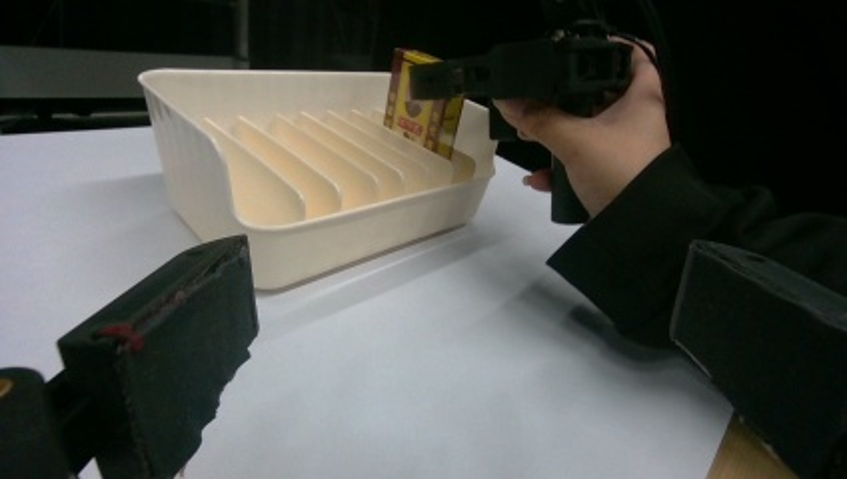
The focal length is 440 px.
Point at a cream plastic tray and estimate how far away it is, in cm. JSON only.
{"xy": [374, 180], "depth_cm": 27.7}
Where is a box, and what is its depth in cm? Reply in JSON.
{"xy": [424, 118], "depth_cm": 33.5}
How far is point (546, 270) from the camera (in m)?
0.345
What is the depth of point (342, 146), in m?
0.318
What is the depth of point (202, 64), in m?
1.616
